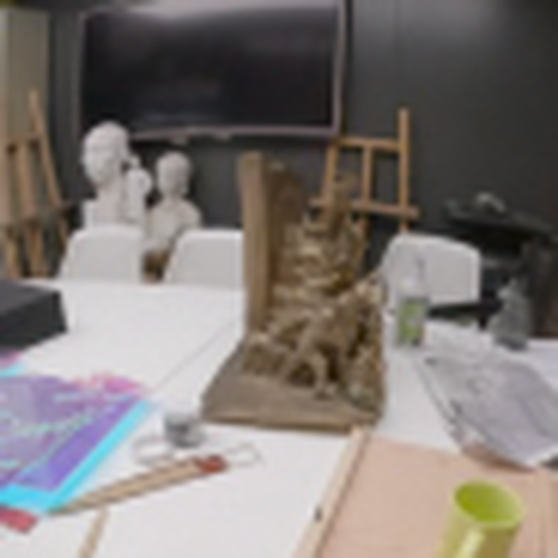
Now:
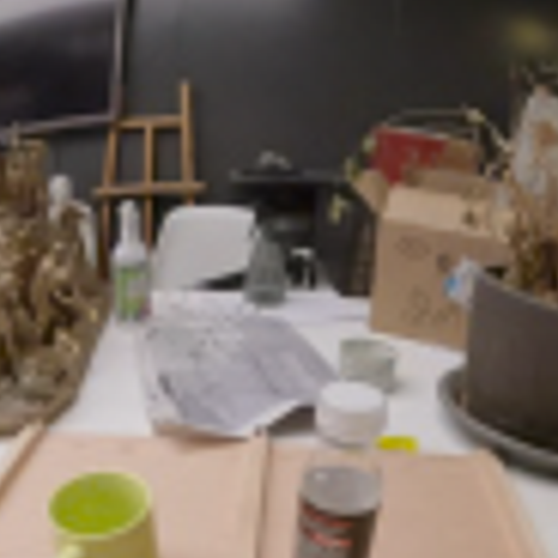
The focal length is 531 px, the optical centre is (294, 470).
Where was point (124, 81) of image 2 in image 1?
[344, 99]
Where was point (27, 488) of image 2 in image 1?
[368, 479]
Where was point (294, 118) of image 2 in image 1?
[504, 159]
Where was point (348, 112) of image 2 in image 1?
[553, 161]
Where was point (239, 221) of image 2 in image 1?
[466, 258]
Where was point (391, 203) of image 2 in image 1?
out of view
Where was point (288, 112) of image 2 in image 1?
[499, 153]
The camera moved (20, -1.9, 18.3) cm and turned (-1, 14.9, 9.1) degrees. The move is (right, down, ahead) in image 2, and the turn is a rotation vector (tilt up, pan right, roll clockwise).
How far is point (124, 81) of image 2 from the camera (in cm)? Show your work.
Match in image 1: (344, 99)
Lens distortion: too large to triangulate
Estimated depth ≈ 187.4 cm
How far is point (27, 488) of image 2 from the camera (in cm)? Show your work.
Match in image 1: (368, 479)
Lens distortion: too large to triangulate
Estimated depth ≈ 51.3 cm
